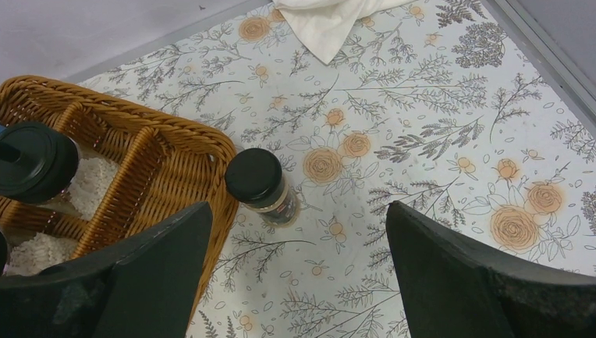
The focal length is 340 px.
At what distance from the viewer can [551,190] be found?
30.3 cm

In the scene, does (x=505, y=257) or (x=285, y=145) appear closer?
(x=505, y=257)

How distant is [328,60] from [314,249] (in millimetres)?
206

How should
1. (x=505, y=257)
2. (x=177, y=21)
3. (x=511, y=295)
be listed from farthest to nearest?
1. (x=177, y=21)
2. (x=505, y=257)
3. (x=511, y=295)

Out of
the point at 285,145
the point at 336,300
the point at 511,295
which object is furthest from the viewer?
the point at 285,145

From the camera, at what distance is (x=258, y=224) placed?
332mm

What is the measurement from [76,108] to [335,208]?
0.908 feet

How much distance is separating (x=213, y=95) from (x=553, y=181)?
0.36m

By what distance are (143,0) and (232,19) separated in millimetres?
107

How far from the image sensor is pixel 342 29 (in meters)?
0.37

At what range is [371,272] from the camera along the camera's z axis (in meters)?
0.30

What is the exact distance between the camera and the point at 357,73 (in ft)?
1.23

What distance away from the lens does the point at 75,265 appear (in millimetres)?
79

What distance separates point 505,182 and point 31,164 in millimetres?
398

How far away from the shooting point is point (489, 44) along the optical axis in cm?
36.4

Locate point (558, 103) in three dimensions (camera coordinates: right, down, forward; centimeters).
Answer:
(25.9, -6.5, 33.0)

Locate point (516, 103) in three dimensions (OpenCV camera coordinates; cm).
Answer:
(22.0, -6.6, 33.6)

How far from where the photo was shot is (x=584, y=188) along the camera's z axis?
0.30 meters

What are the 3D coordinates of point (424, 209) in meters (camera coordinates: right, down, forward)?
(0.118, 0.038, 0.314)

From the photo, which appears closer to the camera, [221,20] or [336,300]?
[336,300]

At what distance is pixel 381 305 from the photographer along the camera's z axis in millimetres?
291

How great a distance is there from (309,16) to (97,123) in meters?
0.27

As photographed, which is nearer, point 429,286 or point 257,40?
point 429,286
